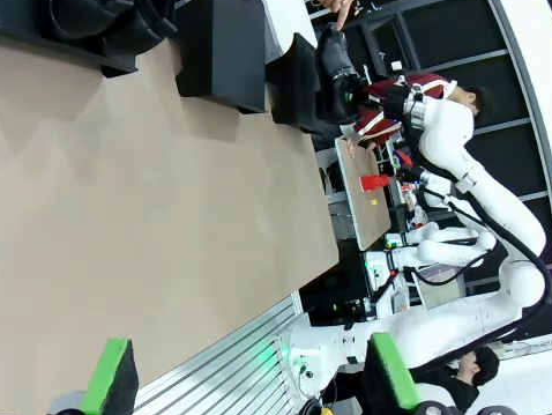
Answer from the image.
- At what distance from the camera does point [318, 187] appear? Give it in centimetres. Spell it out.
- One hundred twenty-five centimetres.
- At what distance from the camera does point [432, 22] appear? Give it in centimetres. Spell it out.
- Four hundred fourteen centimetres.
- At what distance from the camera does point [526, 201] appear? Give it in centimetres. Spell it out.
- Three hundred seventy-nine centimetres.
